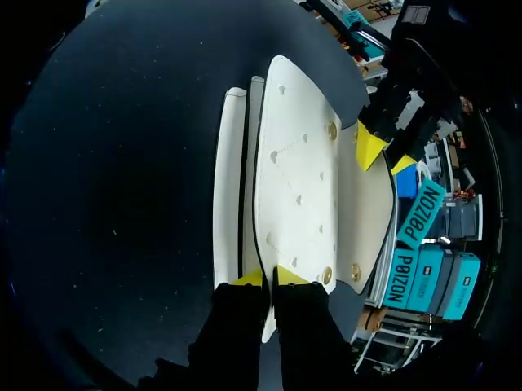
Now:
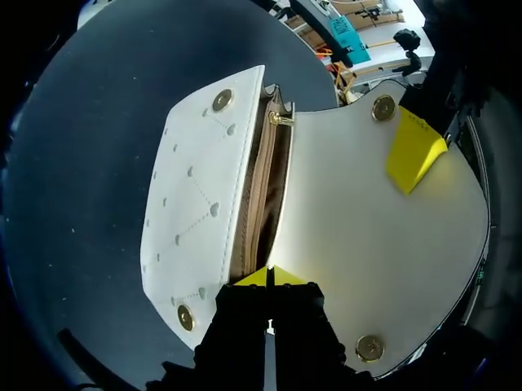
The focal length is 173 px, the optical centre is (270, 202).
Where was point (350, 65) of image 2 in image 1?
[367, 59]
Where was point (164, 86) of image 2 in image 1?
[236, 58]
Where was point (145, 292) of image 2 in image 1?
hidden
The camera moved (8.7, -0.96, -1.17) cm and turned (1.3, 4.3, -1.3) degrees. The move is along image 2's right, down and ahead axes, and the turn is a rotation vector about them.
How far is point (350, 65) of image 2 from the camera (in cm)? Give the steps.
In image 1: (367, 59)
Lens distortion: too large to triangulate
Depth ≈ 88.6 cm
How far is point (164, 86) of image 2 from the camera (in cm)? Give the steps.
In image 1: (236, 58)
Lens distortion: too large to triangulate
Depth ≈ 14.6 cm
